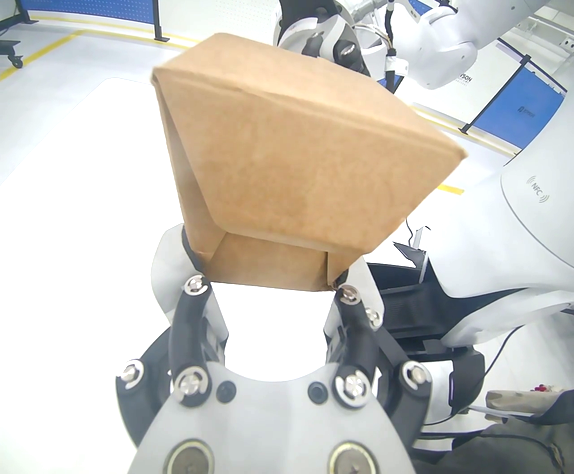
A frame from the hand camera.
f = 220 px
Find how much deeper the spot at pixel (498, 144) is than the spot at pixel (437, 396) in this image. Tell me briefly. Something like 2674 millimetres.
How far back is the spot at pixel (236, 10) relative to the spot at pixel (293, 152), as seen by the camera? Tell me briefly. 2029 millimetres farther.
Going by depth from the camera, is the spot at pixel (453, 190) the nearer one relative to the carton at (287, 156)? no
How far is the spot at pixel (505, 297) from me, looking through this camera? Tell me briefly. Maybe 327 millimetres.
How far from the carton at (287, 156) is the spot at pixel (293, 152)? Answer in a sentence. That's roughly 2 millimetres.
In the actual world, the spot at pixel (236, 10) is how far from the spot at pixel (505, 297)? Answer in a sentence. The distance is about 3157 millimetres.
